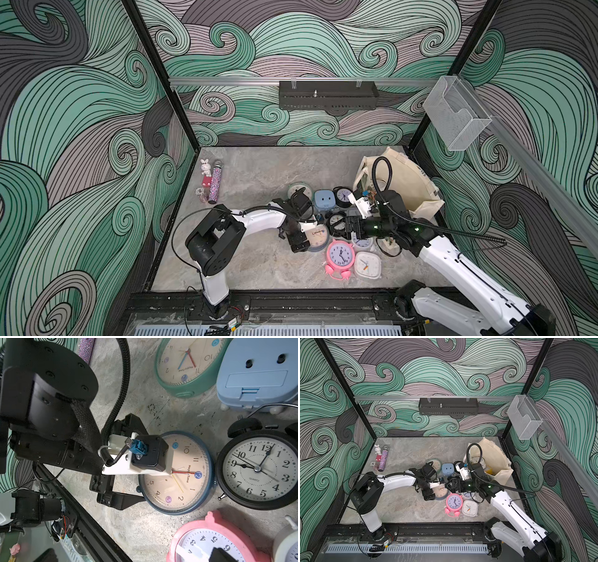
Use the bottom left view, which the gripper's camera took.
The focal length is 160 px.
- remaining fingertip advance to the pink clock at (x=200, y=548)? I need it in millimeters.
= 77
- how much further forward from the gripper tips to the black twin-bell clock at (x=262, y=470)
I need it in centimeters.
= 9.0
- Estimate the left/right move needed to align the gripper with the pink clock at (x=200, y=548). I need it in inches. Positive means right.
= +3.5
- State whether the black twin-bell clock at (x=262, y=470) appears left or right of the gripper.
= right
